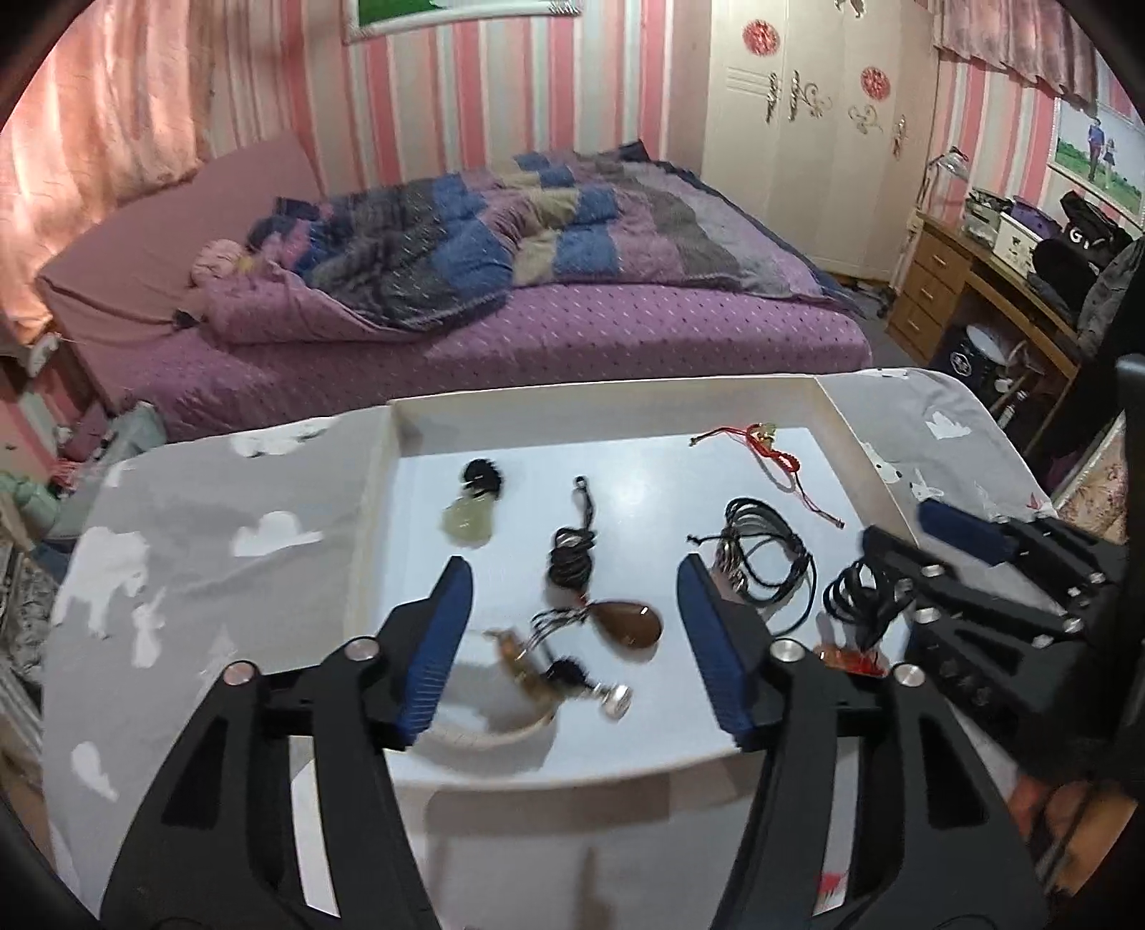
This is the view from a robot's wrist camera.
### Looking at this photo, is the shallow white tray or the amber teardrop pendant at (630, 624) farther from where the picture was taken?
Of the shallow white tray and the amber teardrop pendant at (630, 624), the one with the larger depth is the shallow white tray.

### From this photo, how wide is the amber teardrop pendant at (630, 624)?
Measured across, the amber teardrop pendant at (630, 624) comes to 3.3 cm.

